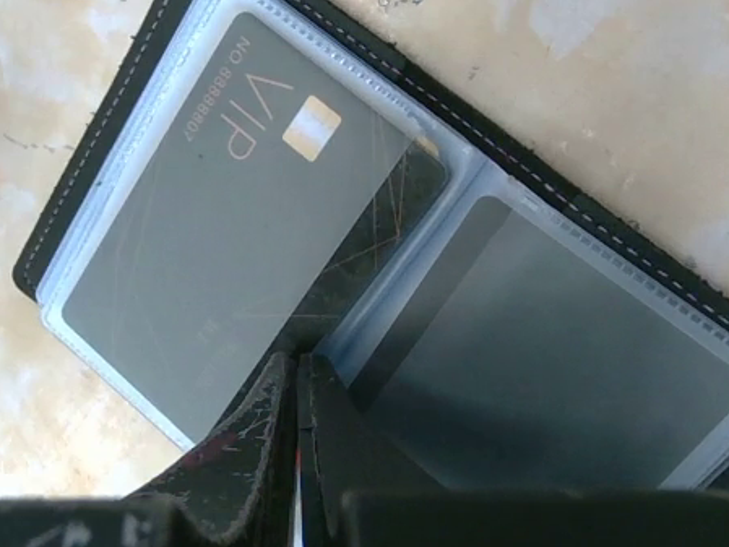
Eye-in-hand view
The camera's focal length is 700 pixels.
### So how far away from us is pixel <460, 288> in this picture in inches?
5 in

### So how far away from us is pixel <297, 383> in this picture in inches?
5 in

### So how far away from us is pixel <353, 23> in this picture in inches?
6 in

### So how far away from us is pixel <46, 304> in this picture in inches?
7 in

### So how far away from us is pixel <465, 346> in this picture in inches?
5 in

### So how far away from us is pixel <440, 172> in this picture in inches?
5 in

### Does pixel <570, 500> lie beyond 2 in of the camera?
Nope

